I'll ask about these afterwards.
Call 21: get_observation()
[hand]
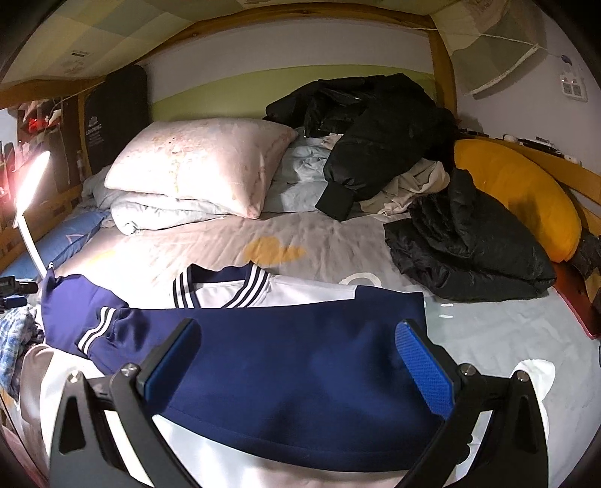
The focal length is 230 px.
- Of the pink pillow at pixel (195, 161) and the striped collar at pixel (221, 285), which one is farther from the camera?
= pink pillow
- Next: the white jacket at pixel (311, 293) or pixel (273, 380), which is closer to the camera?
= pixel (273, 380)
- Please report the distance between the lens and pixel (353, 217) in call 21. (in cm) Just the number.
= 59.4
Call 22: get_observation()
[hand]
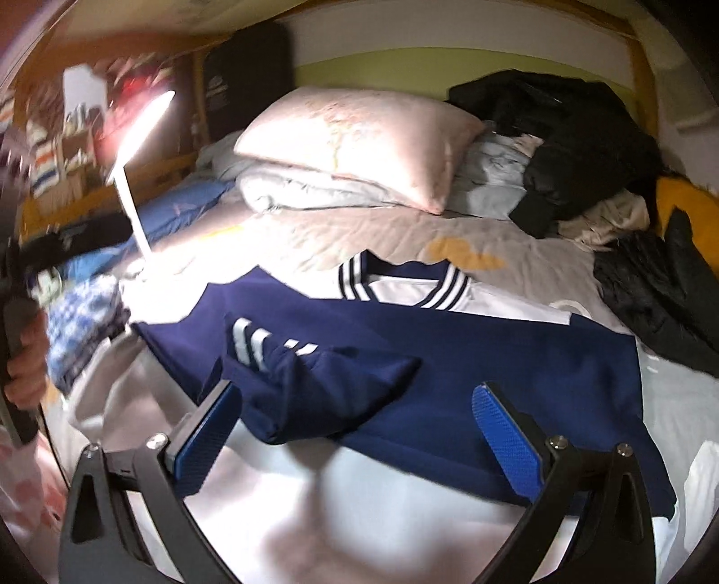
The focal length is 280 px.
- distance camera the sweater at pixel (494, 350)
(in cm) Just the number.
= 23.4
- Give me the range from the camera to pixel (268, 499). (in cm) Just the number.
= 14.4
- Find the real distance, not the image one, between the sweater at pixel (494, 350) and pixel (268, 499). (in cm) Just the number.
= 22.7
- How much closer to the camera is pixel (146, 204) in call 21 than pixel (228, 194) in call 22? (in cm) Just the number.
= 24.4
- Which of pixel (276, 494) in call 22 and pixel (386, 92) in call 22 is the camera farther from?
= pixel (386, 92) in call 22
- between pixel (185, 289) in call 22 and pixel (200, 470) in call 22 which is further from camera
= pixel (185, 289) in call 22
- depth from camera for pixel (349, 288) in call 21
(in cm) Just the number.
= 33.8
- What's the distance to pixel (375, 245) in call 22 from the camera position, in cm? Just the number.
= 49.4
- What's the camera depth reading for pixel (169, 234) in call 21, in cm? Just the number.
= 62.6
